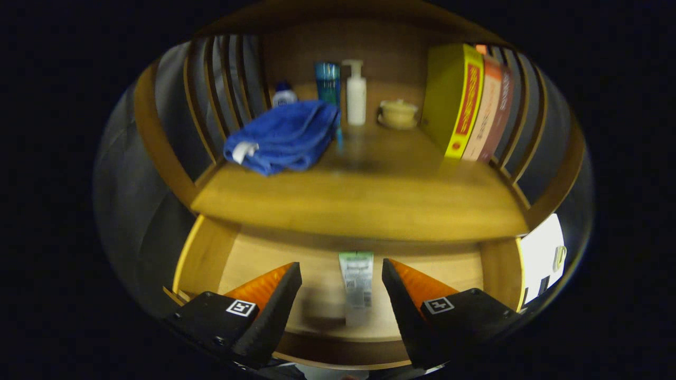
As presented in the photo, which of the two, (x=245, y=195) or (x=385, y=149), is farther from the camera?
(x=385, y=149)

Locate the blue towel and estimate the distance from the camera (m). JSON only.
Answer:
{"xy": [283, 136], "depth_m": 0.245}

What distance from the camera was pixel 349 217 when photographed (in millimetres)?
203

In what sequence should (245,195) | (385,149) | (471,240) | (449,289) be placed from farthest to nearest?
(385,149)
(245,195)
(471,240)
(449,289)

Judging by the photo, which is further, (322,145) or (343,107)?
(343,107)

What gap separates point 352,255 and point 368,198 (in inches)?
4.59

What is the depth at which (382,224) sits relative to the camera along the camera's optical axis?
19.4cm

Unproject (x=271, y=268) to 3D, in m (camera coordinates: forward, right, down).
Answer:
(0.260, -0.124, 0.144)

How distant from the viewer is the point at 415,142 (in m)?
0.333

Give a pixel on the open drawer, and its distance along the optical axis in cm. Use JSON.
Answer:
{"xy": [200, 253], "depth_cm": 20.1}

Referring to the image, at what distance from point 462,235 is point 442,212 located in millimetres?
45

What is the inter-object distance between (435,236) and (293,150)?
9.17 inches

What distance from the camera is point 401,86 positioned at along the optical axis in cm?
34.0

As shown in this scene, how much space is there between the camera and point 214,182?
0.257 metres

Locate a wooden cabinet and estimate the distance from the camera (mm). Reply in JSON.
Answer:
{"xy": [364, 203], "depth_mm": 216}

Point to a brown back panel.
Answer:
[391, 58]

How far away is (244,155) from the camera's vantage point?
0.798ft

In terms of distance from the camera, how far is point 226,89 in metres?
0.231

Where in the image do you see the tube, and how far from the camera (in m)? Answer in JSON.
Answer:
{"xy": [356, 283], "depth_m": 0.237}

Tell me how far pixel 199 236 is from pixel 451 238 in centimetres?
36.5

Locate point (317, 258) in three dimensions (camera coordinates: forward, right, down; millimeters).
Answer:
(273, -42, 120)

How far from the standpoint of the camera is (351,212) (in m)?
0.207
